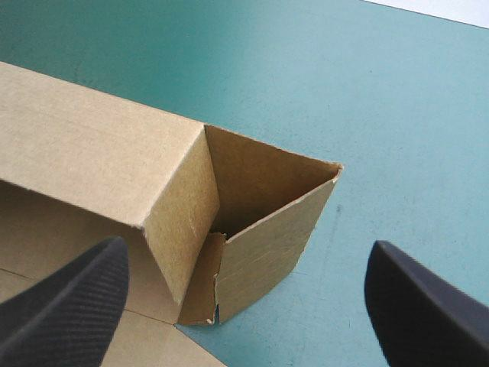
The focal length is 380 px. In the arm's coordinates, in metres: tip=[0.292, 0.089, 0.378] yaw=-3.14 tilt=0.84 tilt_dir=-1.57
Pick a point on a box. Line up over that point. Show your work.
Box: at (215, 208)
Spot straight below the gripper: (240, 333)
Error right in the picture ≈ -0.027 m
Error up in the picture ≈ 0.103 m
Picture right, in the arm's axes = (cos(yaw), sin(yaw)) = (cos(-3.14), sin(-3.14)) = (-1.000, -0.002)
Picture up, in the arm's axes = (-sin(yaw), cos(yaw)) = (0.002, -1.000)
Move = error right * picture right + error up * picture up = -0.027 * (-1.000, -0.002) + 0.103 * (0.002, -1.000) = (0.027, -0.103) m
Target = tip + move = (0.292, 0.089) + (0.027, -0.103) = (0.319, -0.014) m
Distance to move = sqrt(0.027^2 + (-0.103)^2) = 0.106 m
Lined up before moving (within 0.02 m)? 0.106 >= 0.02, so no
